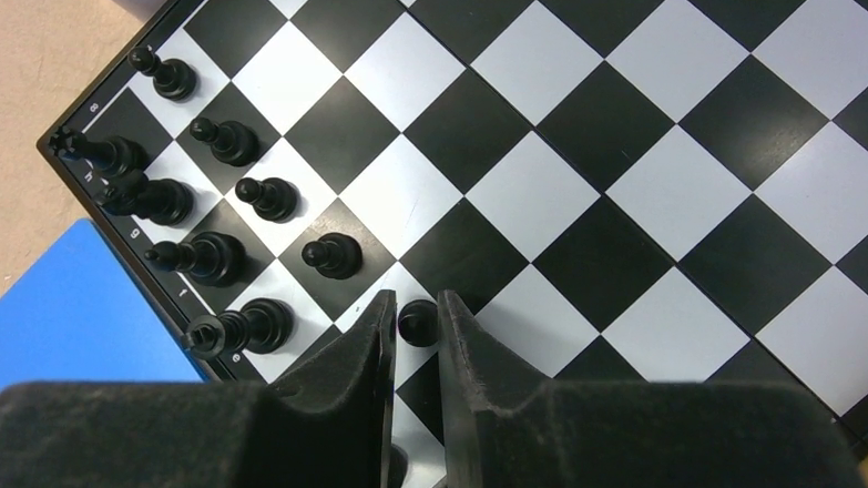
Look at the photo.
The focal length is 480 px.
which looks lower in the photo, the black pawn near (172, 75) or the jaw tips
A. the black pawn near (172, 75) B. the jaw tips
B
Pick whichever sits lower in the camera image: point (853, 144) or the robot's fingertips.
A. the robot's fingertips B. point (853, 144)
A
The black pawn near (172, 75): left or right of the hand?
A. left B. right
A
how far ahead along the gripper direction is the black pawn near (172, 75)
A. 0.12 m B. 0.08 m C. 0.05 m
B
